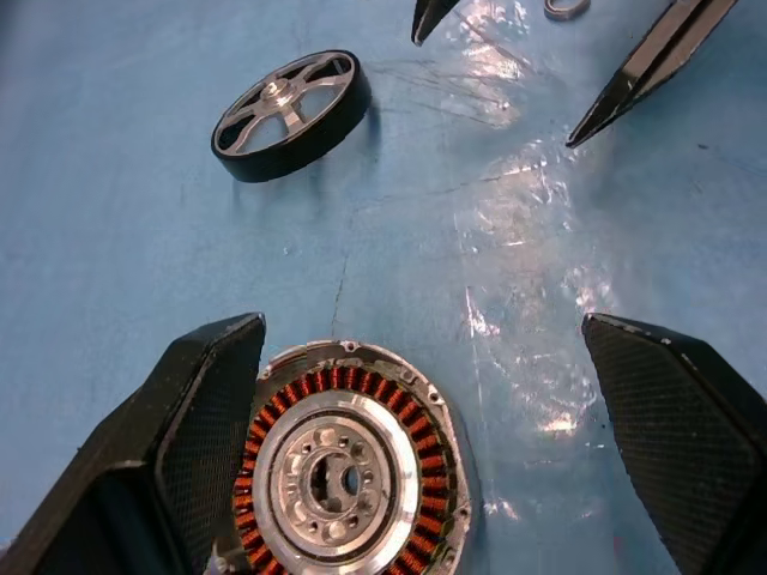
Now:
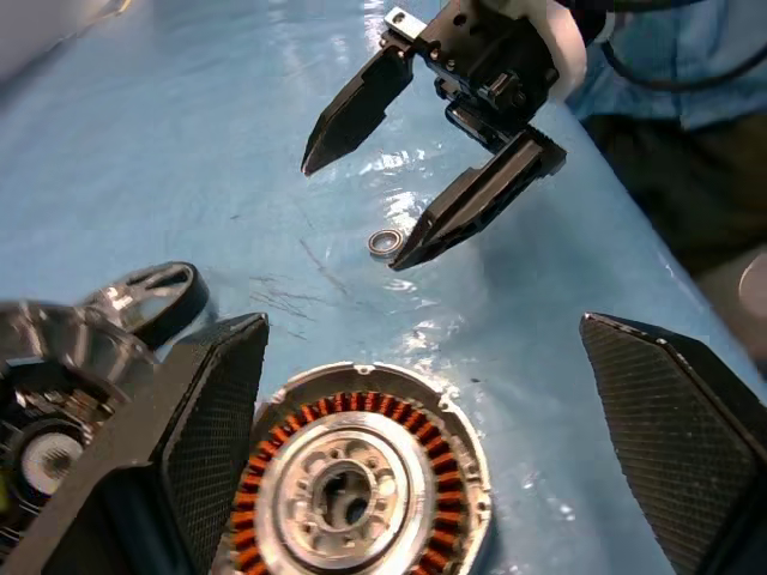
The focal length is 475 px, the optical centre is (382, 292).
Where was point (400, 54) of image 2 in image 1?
out of view
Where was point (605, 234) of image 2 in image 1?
out of view
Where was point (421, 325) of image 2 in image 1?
hidden
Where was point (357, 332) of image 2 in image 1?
[550, 107]
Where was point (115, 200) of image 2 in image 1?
out of view
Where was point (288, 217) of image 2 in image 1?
out of view
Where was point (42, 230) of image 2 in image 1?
[149, 43]
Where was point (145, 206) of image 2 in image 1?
out of view
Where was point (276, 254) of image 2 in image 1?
hidden
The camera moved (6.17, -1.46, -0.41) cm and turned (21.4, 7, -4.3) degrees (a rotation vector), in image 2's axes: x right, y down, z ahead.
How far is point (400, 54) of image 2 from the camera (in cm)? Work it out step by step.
Match in image 1: out of view, so can't triangulate
Depth ≈ 21.7 cm
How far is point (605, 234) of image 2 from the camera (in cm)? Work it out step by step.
Match in image 1: out of view, so can't triangulate
Depth ≈ 23.8 cm
